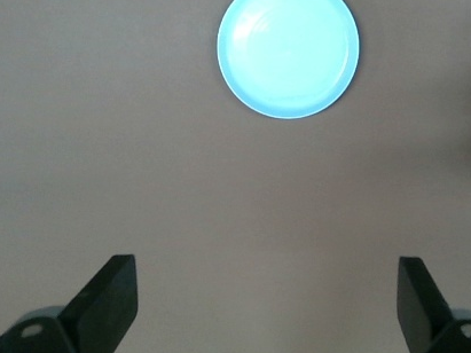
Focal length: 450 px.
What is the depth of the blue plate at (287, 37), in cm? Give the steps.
Physical size ≈ 18.3 cm
Opposite edges: (218, 46), (358, 46)
Size in the image = 358 − 218 = 140 px
Distance = focal length × physical size / size in the image = 450 × 18.3 / 140 = 58.8 cm
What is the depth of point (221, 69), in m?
0.588
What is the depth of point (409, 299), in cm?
13.8
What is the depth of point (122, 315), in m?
0.141
